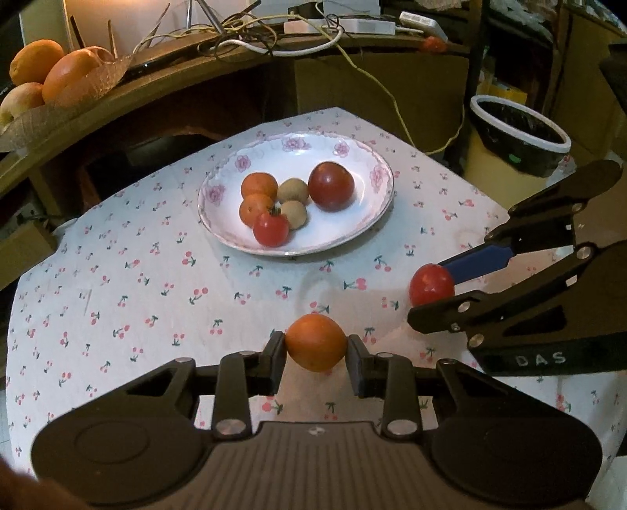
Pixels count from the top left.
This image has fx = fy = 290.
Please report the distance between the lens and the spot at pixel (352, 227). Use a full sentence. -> Along the camera's viewing axis, the spot at pixel (352, 227) is 24.6 centimeters out.
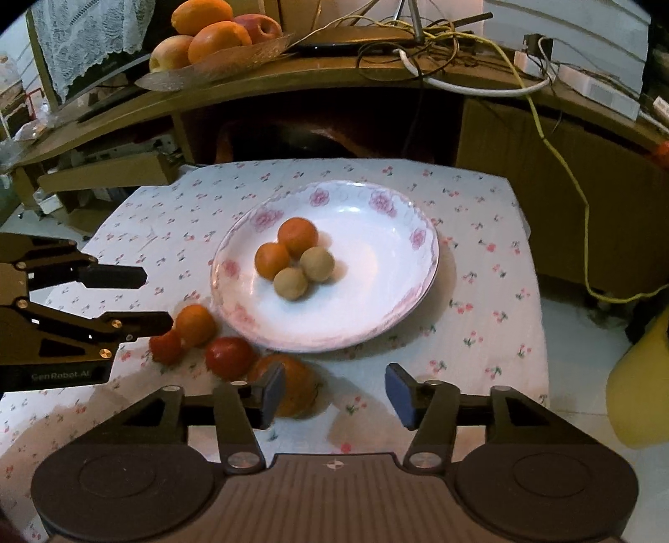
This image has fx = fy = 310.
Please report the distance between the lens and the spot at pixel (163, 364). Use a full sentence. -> Along the camera's viewing axis, the spot at pixel (163, 364) is 22.6 centimeters out.
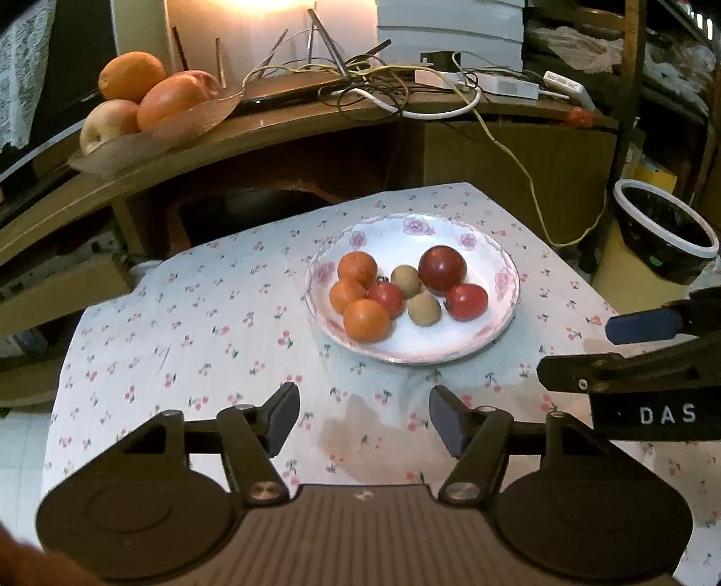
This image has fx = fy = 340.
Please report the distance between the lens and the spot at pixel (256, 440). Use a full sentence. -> Along the camera's viewing axis, the spot at pixel (256, 440) is 8.1 centimeters out.
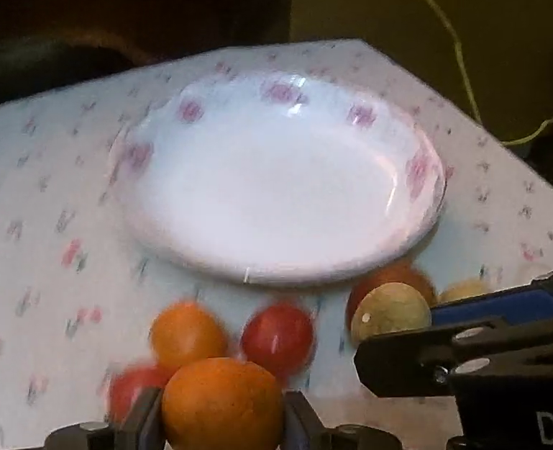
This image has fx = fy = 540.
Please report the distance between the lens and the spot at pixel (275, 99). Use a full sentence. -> Along the camera's viewing axis, the spot at pixel (275, 99) is 34.9 centimeters out.
